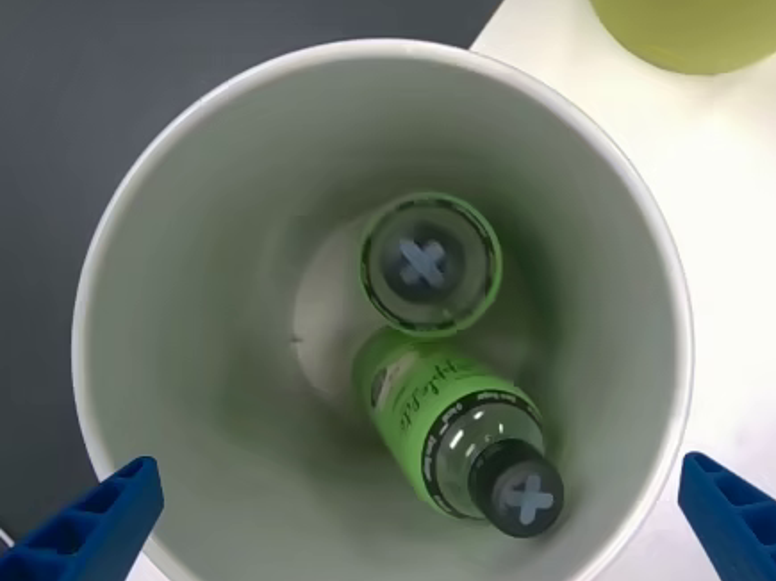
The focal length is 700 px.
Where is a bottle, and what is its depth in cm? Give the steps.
Position in the image: (436, 266)
Edge pixels: (430, 193), (430, 335)
Size in the image = 335 - 193 = 142 px
Real size ≈ 6.0 cm
Depth = focal length · real size / size in the image = 700 · 6.0 / 142 = 29.6 cm
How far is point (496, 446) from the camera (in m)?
0.259
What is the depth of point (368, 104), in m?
0.276
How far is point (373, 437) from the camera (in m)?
0.432
